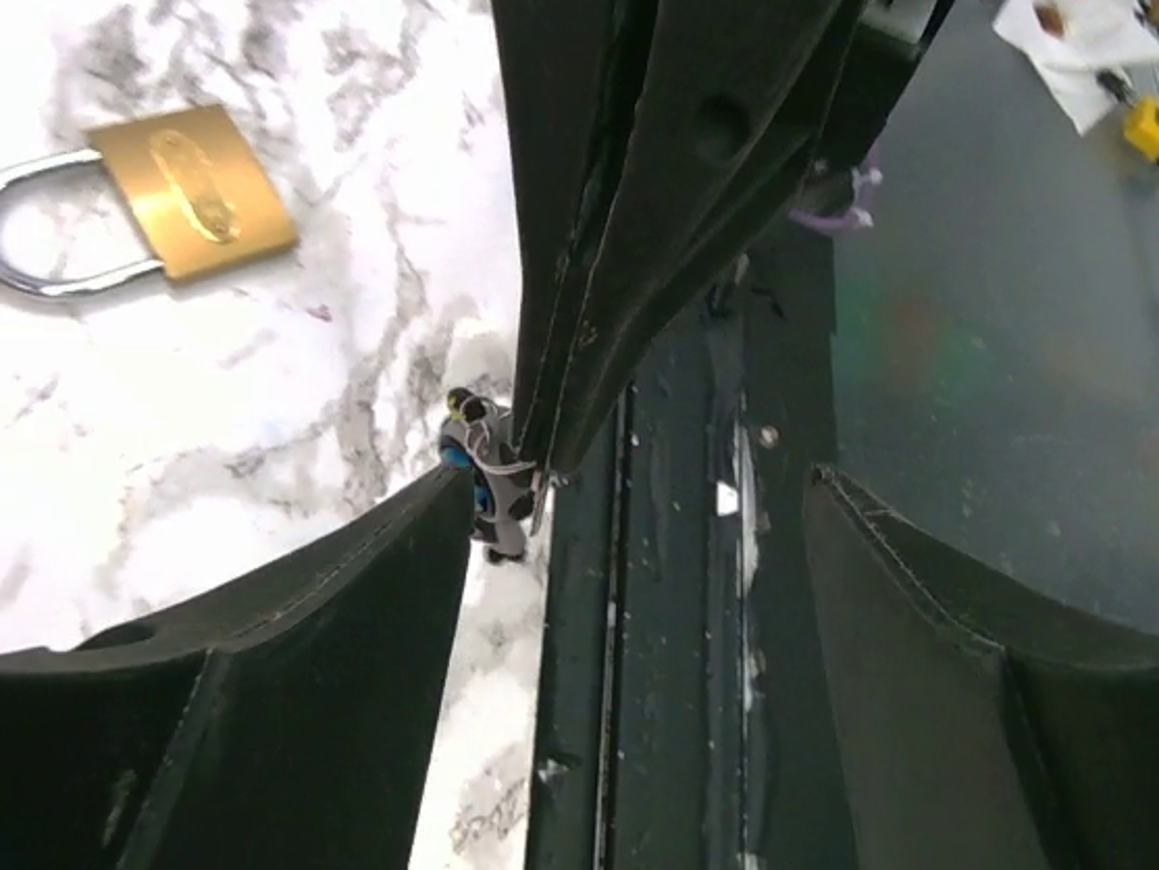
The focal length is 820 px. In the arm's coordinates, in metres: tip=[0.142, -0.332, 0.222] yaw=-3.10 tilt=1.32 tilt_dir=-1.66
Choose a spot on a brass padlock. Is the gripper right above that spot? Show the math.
Brass padlock: pixel (192, 182)
Going straight down, the gripper lands at: (413, 619)
Error right in the picture ≈ -0.109 m
Error up in the picture ≈ 0.153 m
Picture right, in the arm's axes = (cos(yaw), sin(yaw)) = (cos(-3.10), sin(-3.10)) = (-0.999, -0.042)
Picture up, in the arm's axes = (-sin(yaw), cos(yaw)) = (0.042, -0.999)
Move = error right × picture right + error up × picture up = -0.109 × (-0.999, -0.042) + 0.153 × (0.042, -0.999) = (0.115, -0.148) m
Target = tip + move = (0.142, -0.332) + (0.115, -0.148) = (0.257, -0.480) m
Distance to move = √(0.115² + (-0.148)²) = 0.187 m
Lined up (within 0.02 m)? 0.187 ≥ 0.02, so no
